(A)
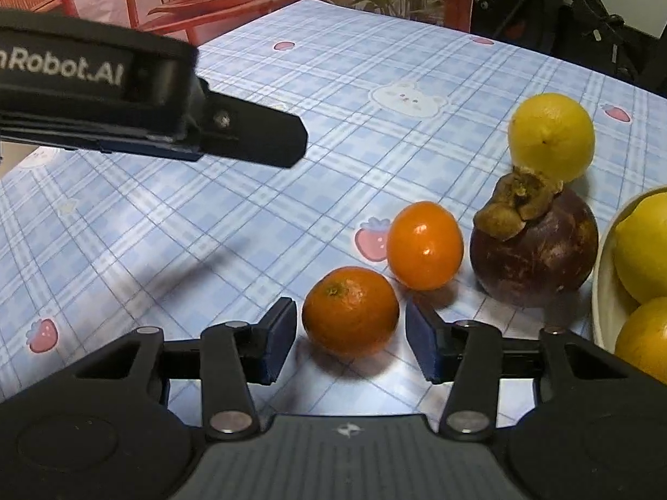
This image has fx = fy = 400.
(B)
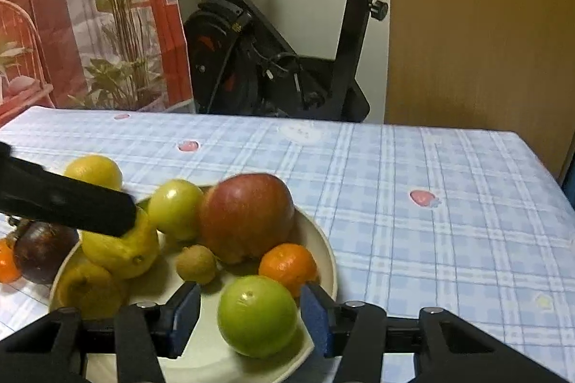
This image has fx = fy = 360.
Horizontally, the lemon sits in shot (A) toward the right.
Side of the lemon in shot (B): left.
